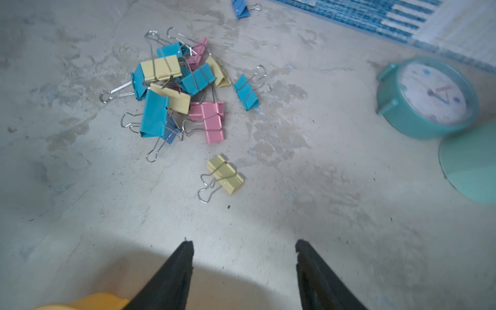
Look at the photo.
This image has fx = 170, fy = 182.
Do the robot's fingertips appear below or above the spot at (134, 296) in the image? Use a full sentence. In the image, the robot's fingertips are above the spot at (134, 296).
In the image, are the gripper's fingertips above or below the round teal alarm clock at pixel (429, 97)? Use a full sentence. In the image, the gripper's fingertips are below the round teal alarm clock at pixel (429, 97).
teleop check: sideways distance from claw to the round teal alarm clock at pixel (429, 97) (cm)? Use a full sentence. The off-center distance of the round teal alarm clock at pixel (429, 97) from the gripper centerline is 28.4 centimetres to the right.
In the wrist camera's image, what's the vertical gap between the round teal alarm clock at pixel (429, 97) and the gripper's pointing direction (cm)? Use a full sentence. The gripper's vertical error to the round teal alarm clock at pixel (429, 97), expressed in its own frame, is 4.0 centimetres up.
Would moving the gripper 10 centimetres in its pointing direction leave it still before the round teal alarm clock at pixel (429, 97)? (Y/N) Y
